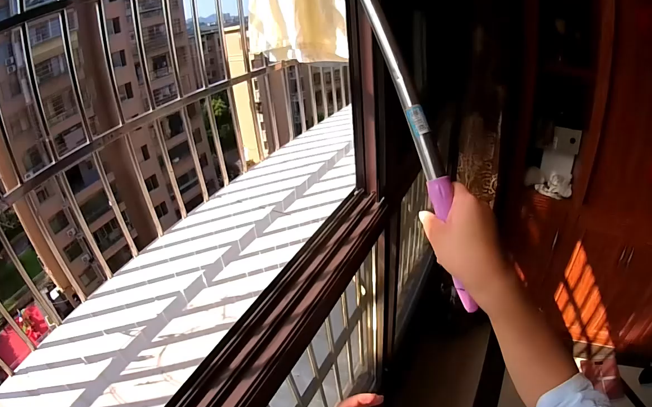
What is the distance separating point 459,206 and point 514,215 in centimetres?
119.2

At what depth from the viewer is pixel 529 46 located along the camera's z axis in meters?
0.945

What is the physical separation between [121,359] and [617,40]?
1678 millimetres

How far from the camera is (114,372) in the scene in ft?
1.729

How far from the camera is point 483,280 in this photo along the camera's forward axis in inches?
10.70

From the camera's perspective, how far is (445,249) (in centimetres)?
29.2

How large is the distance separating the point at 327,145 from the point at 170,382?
1.070 meters

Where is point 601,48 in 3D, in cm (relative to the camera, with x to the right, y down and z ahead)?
(95.0, -56.4, 81.5)

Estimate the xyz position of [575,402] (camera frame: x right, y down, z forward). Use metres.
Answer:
(0.240, 0.192, 0.223)

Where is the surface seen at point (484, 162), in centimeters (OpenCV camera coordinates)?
(56.8, -15.4, 113.6)

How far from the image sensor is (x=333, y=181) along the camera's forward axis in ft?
3.686

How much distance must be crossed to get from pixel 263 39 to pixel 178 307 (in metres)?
0.753

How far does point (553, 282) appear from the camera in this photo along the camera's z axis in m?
1.366

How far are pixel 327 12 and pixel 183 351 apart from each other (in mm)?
810

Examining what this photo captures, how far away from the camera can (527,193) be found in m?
1.258

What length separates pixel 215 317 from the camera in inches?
26.01

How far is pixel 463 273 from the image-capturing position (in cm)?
27.9
